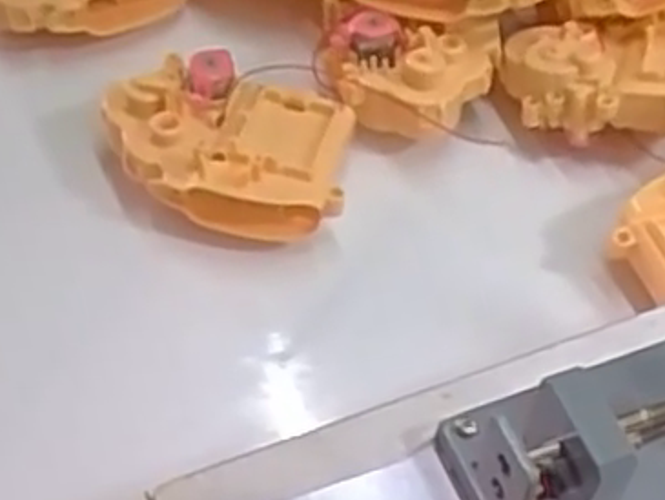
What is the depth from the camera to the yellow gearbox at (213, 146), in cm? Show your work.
Edges: (101, 109), (343, 195)
True span across the view ≈ 10.4 cm
Apparent span = √((343 − 101)² + (195 − 109)²) = 257 px
Focal length ≈ 1120 px
Distance = focal length × true span / apparent span = 1120 × 10.4 / 257 = 45.3 cm
